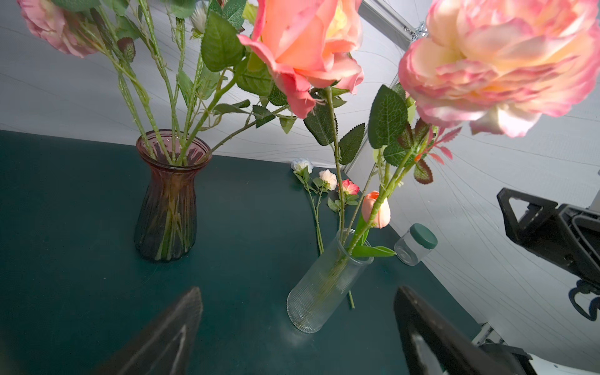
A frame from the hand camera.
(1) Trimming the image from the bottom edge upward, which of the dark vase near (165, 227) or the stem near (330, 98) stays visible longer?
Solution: the stem
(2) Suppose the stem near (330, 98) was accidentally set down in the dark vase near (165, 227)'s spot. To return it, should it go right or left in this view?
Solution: right
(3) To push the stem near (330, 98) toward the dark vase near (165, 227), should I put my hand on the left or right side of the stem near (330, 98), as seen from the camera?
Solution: right
